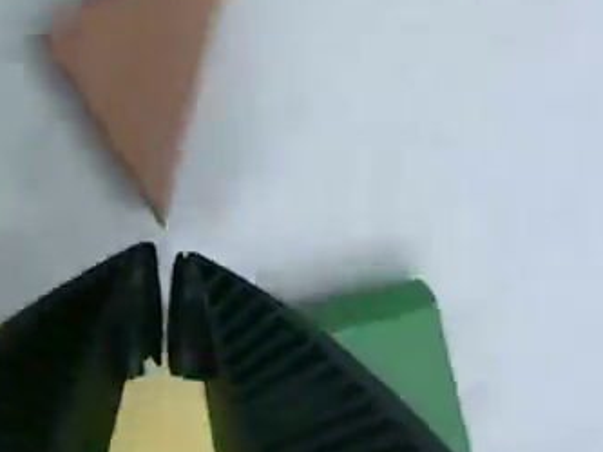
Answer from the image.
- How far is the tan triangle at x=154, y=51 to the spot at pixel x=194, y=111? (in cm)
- Looks like 1.2 cm.
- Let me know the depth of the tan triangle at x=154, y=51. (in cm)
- 12.2 cm from the camera.
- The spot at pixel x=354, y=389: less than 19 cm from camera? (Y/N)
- Y
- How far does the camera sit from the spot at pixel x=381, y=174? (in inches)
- That's 5.3 in.
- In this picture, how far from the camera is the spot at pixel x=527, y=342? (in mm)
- Maybe 148 mm.
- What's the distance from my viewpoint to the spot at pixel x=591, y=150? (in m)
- About 0.139 m from the camera.
